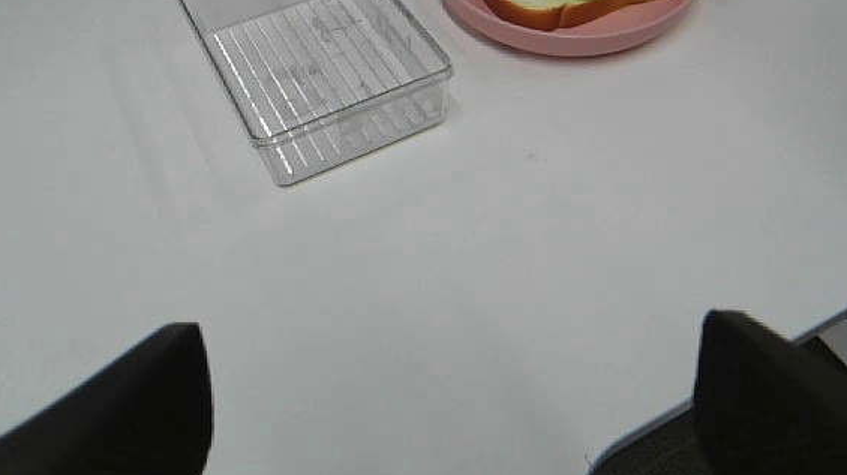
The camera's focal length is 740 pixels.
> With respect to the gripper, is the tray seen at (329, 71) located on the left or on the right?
Left
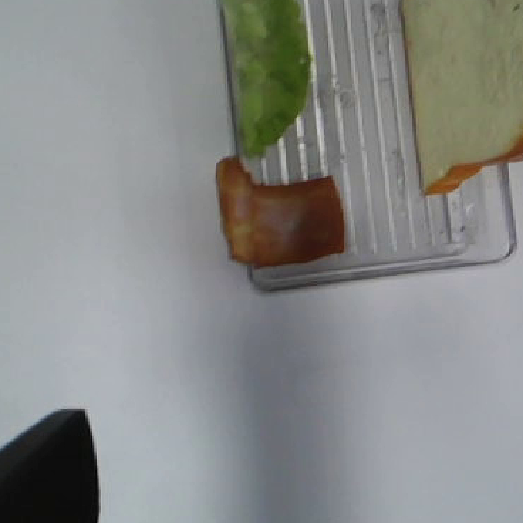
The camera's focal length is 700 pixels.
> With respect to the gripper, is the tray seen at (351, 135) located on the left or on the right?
Right
